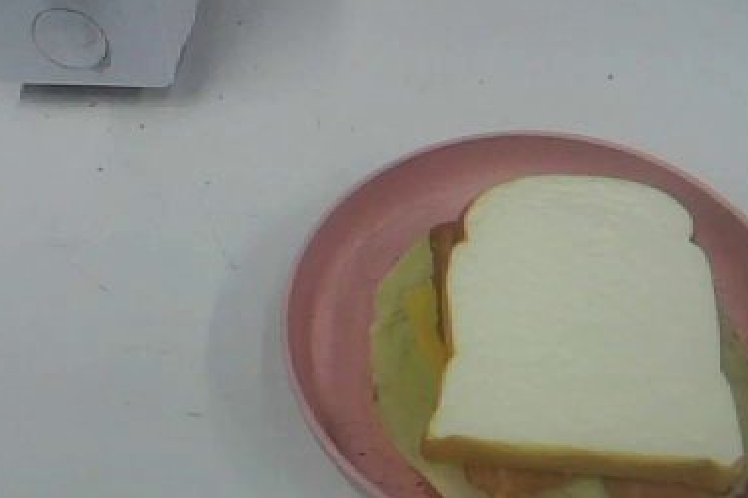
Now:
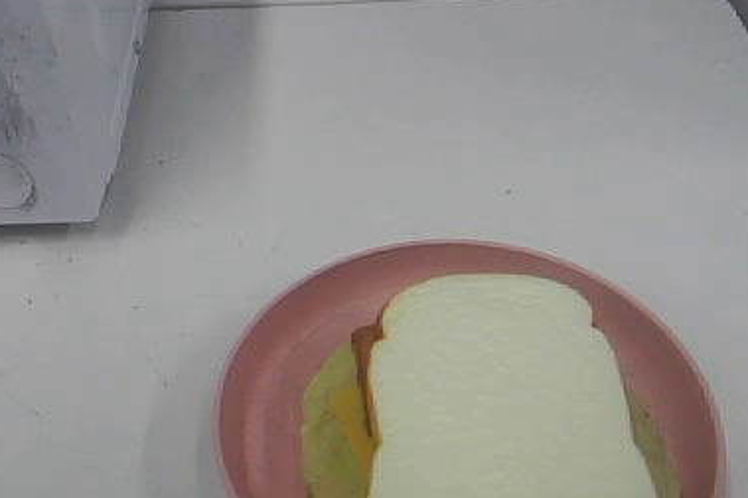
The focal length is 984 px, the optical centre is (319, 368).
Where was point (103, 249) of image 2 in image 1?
[176, 118]
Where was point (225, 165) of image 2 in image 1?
[308, 30]
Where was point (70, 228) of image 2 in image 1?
[142, 92]
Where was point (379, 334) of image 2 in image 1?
[461, 236]
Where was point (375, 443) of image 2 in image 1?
[448, 353]
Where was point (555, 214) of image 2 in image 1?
[659, 107]
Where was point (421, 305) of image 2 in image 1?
[508, 207]
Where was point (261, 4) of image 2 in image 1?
out of view
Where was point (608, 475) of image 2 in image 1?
[691, 404]
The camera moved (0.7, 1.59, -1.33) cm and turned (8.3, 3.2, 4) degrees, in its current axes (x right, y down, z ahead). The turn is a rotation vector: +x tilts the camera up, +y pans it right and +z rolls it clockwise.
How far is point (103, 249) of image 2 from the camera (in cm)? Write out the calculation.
Same point in image 1: (176, 118)
Lens distortion: small
Without the rotation = (176, 118) rotated by (-8.3, -3.2, -4) degrees = (112, 276)
Parallax in y = 276 - 249 = 27 px
Pixels from centre = 276 - 368 = -92 px
Depth = (focal length × move down - pixels from centre × move ahead) / parallax = (984 × 1.59 - (-92) × (-1.33)) / 27 = (1564.56 - 122.36) / 27 = 1442.2 / 27 = 53.4 cm
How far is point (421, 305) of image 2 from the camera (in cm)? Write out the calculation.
Same point in image 1: (508, 207)
Lens distortion: small
Without the rotation = (508, 207) rotated by (-8.3, -3.2, -4) degrees = (443, 341)
Parallax in y = 341 - 305 = 36 px
Pixels from centre = 341 - 368 = -27 px
Depth = (focal length × move down - pixels from centre × move ahead) / parallax = (984 × 1.59 - (-27) × (-1.33)) / 36 = (1564.56 - 35.91) / 36 = 1528.65 / 36 = 42.5 cm
